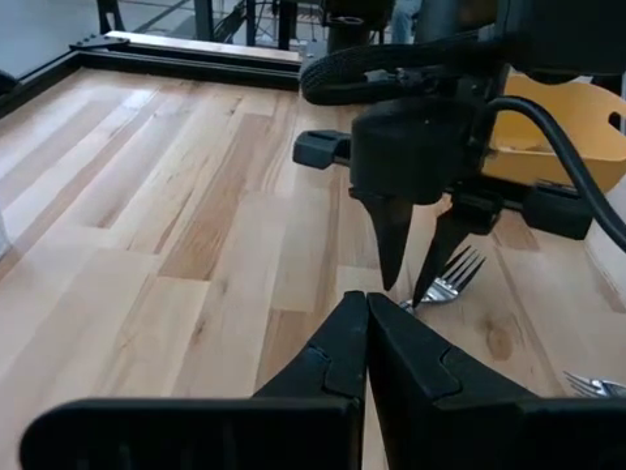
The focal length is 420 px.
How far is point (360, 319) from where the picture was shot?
0.09m

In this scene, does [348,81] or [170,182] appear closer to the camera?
[348,81]

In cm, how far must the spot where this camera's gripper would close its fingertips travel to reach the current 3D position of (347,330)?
3.0

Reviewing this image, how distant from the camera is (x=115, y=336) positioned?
25.7 centimetres

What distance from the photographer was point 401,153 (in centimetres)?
19.2

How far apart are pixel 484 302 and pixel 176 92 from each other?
45.9 centimetres

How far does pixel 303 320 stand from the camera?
278 millimetres

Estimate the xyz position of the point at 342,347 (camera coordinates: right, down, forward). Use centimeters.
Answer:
(0.5, 1.9, 7.2)

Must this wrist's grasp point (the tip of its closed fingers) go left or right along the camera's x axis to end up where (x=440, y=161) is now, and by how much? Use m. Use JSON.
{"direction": "right", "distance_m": 0.043}

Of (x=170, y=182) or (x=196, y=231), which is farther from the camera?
(x=170, y=182)

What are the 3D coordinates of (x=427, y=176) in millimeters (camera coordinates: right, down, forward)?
(52, -27, 192)

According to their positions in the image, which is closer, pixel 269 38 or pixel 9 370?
pixel 9 370

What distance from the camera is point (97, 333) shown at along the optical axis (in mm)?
257

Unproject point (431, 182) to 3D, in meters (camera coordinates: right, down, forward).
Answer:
(0.054, -0.024, 0.193)

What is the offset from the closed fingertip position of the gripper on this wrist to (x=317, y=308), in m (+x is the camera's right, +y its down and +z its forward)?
(-0.011, 0.030, 0.177)

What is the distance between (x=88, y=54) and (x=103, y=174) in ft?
0.99

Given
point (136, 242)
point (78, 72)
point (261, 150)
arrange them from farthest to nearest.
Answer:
point (78, 72), point (261, 150), point (136, 242)

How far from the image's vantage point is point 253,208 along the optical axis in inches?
14.58

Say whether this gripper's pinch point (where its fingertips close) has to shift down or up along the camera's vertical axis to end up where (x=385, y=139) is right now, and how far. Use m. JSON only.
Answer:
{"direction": "up", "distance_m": 0.064}

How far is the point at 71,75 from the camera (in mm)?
571

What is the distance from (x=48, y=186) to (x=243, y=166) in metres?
0.17

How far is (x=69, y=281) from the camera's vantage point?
0.29 m

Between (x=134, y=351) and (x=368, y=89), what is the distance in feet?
0.64

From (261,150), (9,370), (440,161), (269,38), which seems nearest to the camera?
(440,161)

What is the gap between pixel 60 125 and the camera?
1.504ft

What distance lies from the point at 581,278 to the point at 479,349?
0.13 metres

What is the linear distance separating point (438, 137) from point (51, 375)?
0.24 m
